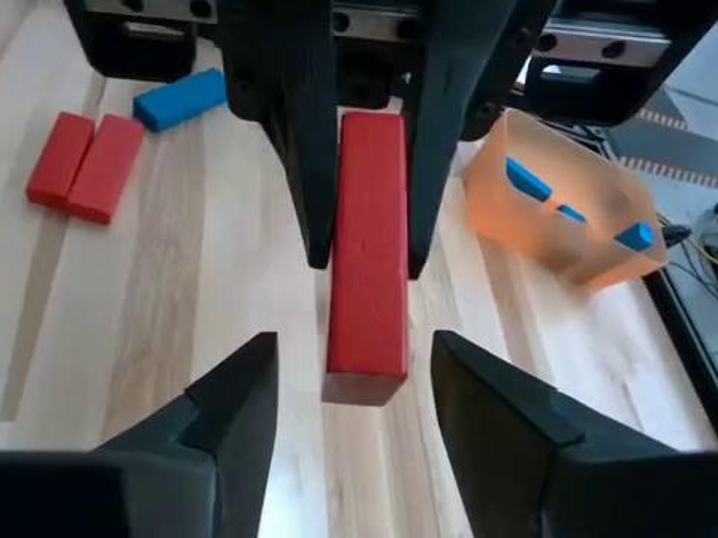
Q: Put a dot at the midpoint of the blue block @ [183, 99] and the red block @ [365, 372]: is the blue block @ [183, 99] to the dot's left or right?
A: left
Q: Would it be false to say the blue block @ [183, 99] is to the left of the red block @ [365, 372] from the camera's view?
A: no
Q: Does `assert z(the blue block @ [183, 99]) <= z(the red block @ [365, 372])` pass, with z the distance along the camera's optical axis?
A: no
